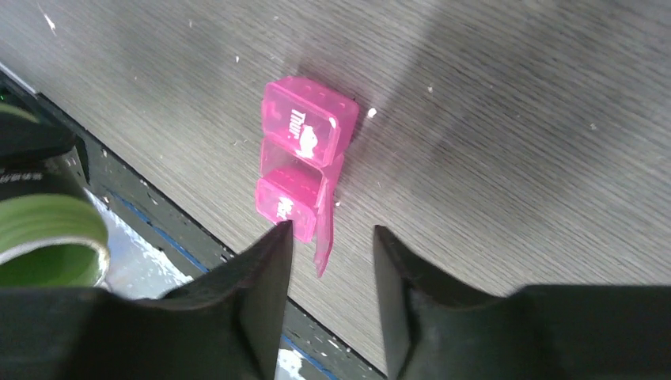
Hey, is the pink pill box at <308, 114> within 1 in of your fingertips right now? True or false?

false

